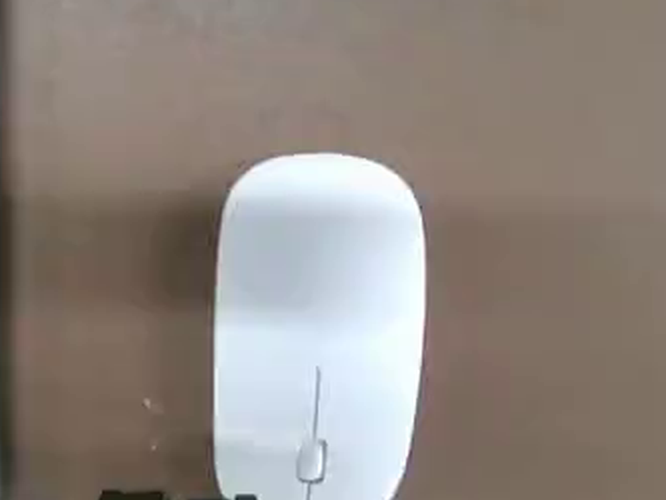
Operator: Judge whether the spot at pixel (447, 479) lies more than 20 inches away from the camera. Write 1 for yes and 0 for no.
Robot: 0
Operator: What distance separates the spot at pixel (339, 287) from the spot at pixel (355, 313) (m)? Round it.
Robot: roughly 0.01 metres
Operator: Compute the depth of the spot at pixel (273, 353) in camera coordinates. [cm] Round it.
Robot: Maybe 22 centimetres.
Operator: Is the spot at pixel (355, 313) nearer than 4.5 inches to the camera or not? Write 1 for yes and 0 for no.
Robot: 0
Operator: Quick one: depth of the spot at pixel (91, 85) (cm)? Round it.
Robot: That's 21 centimetres.
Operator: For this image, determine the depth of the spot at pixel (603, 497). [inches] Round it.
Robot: The depth is 10 inches.
